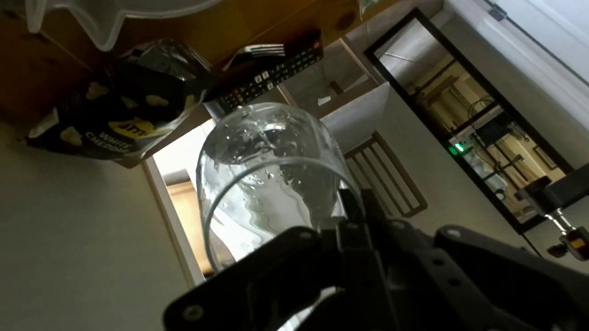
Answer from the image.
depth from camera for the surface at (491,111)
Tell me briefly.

Somewhere near 7.4 ft.

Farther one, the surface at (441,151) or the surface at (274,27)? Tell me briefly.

My answer is the surface at (441,151).

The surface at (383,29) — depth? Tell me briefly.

Roughly 6.0 ft.

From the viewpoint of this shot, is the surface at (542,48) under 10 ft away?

yes

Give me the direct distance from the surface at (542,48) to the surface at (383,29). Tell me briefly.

Estimated: 2.7 ft.

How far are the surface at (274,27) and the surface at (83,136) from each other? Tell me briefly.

0.8 ft or so.

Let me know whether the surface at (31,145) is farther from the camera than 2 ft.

no

